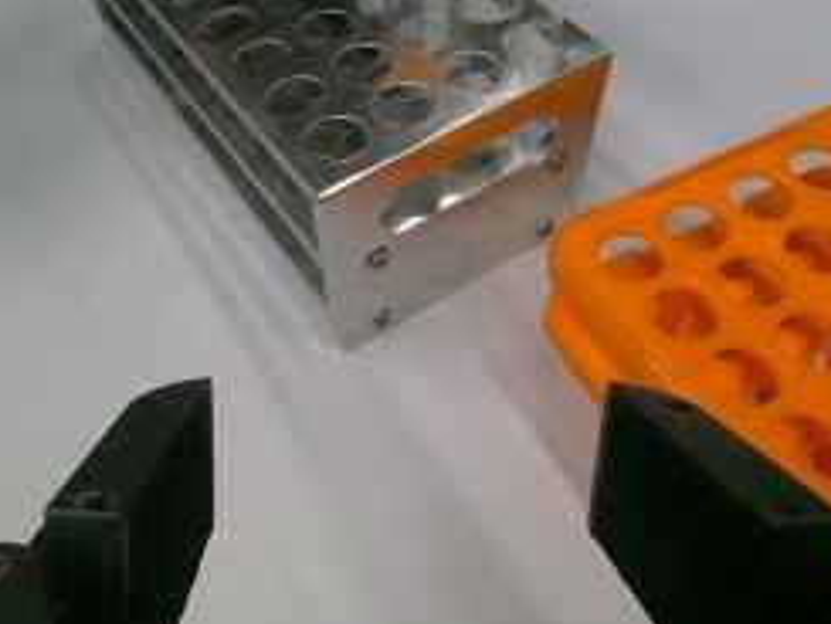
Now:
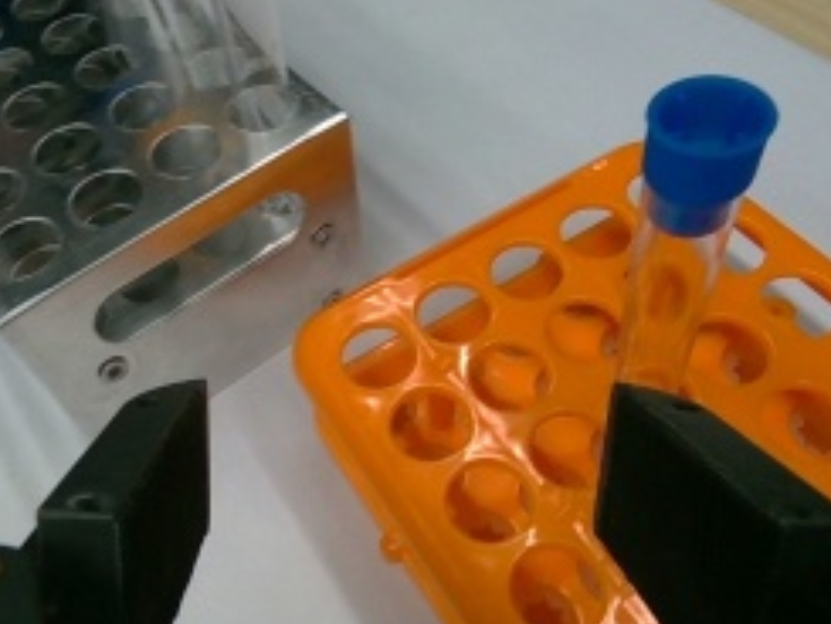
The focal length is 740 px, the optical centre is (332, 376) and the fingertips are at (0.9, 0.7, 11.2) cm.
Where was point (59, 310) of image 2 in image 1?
[363, 193]
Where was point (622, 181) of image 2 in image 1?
out of view
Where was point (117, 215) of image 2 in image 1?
[417, 117]
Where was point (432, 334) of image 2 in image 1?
[677, 244]
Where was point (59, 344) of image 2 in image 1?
[351, 226]
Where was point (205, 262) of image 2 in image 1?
[459, 175]
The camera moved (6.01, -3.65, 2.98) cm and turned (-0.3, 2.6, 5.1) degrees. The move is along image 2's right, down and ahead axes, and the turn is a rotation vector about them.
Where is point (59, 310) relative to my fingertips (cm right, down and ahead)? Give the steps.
Match in image 1: (363, 193)
Lens distortion: small
Corrected for the turn = (363, 193) rotated by (0.3, -2.6, -5.1) degrees = (313, 188)
Shift in x = 313 − 59 = 254 px
Pixels from centre = 313 − 332 = -19 px
Depth = (focal length × move right − pixels from centre × move ahead) / shift = (740 × 6.01 − (-19) × 2.98) / 254 = (4447.4 − (-56.62)) / 254 = 4504.02 / 254 = 17.7 cm
Right of the camera = (x − centre x) × depth / focal length = (59 − 332) × 17.7 / 740 = -6.5 cm
Down from the camera = (y − centre y) × depth / focal length = (310 − 376) × 17.7 / 740 = -1.6 cm
From the fingertips = (right, down, depth) − fingertips = (-6.5, -1.6, 17.7) − (0.9, 0.7, 11.2) = (-7.4, -2.3, 6.5) cm
Would closing now pinch that exact spot? no
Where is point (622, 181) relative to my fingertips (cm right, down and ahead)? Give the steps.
Match in image 1: out of view, so can't triangulate
Depth ≈ 19.9 cm
Right of the camera = (x − centre x) × depth / focal length = (622 − 332) × 19.9 / 740 = 7.8 cm
Down from the camera = (y − centre y) × depth / focal length = (181 − 376) × 19.9 / 740 = -5.2 cm
From the fingertips = (right, down, depth) − fingertips = (7.8, -5.2, 19.9) − (0.9, 0.7, 11.2) = (6.9, -5.9, 8.7) cm
Would closing now pinch that exact spot? no
